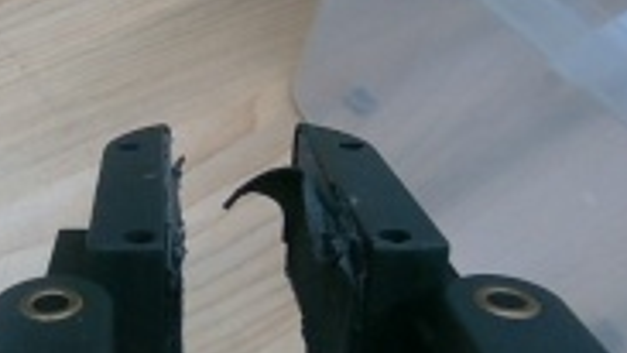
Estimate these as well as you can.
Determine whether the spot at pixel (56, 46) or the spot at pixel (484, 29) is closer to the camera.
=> spot at pixel (484, 29)
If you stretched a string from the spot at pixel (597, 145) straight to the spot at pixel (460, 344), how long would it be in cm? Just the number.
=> 14.2
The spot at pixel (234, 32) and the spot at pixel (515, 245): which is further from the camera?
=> spot at pixel (234, 32)
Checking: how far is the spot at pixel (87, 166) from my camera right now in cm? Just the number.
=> 24.7
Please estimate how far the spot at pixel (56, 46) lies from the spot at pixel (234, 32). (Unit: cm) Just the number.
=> 7.3
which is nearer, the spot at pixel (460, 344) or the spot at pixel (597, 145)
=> spot at pixel (460, 344)
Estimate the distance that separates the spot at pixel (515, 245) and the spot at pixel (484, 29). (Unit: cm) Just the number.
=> 6.7
